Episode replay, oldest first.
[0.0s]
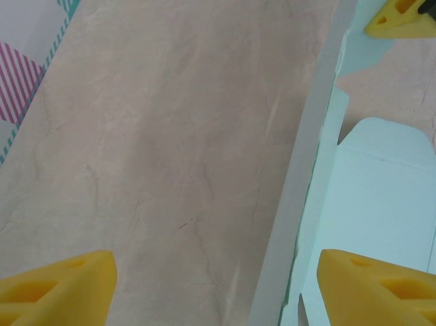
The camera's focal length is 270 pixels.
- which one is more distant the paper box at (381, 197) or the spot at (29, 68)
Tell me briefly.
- the spot at (29, 68)
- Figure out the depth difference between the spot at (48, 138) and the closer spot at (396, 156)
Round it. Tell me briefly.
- That's about 8 cm.
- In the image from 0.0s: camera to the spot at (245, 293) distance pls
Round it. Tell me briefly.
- 26 cm from the camera.
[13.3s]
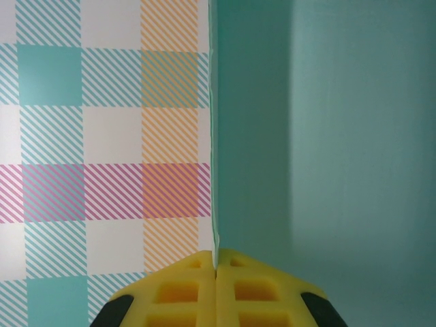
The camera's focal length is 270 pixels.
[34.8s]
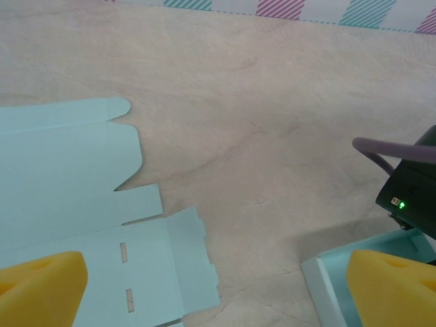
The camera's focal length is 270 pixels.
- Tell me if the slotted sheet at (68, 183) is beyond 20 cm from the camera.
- Yep.
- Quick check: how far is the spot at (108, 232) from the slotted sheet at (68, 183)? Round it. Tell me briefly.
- About 7 cm.
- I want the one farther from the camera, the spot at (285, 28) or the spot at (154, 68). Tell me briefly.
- I'd go with the spot at (285, 28).
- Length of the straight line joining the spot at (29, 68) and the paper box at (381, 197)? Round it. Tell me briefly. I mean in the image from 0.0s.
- Roughly 45 cm in a straight line.
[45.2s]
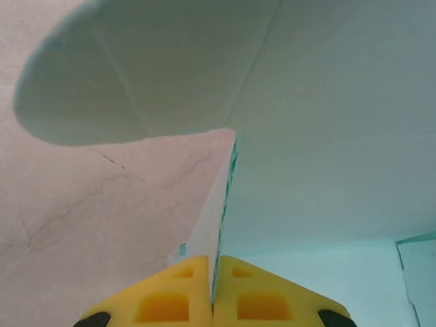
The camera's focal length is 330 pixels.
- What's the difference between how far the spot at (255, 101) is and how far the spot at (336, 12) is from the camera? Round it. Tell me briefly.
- Close to 2 cm.
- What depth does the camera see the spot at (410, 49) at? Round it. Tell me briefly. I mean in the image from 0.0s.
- I'd say 28 cm.
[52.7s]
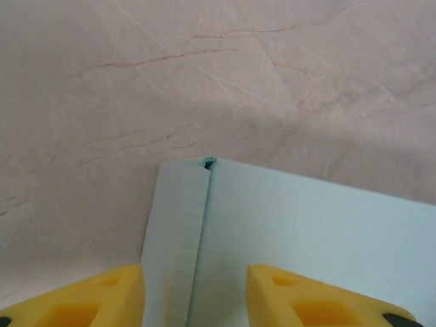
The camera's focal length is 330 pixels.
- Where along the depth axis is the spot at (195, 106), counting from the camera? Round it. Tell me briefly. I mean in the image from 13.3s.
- Roughly 43 cm from the viewpoint.
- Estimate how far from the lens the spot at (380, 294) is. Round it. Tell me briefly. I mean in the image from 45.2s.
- The spot at (380, 294) sits about 21 cm away.
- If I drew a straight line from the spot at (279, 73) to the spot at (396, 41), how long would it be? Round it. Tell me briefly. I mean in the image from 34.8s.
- My estimate is 29 cm.
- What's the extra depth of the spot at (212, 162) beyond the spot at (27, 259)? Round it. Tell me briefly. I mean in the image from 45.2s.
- The spot at (212, 162) sits 5 cm further back.
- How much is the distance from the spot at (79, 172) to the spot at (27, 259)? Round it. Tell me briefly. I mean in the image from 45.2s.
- roughly 6 cm
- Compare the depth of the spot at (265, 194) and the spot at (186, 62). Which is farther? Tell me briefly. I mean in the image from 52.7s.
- It would be the spot at (186, 62).
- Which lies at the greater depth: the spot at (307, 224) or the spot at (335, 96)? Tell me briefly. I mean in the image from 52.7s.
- The spot at (335, 96), by depth.
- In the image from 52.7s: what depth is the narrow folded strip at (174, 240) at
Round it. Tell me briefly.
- About 10 cm.
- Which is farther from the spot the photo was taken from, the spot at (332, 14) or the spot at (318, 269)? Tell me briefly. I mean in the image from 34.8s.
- Looks like the spot at (332, 14).
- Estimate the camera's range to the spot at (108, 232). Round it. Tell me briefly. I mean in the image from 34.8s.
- Approximately 28 cm.
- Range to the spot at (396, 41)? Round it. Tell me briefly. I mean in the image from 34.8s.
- Depth: 52 cm.
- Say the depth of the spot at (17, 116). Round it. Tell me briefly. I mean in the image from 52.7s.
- About 11 cm.
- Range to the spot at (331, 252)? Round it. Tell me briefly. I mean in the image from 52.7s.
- Estimated at 12 cm.
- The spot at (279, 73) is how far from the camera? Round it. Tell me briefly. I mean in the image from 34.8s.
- 43 cm.
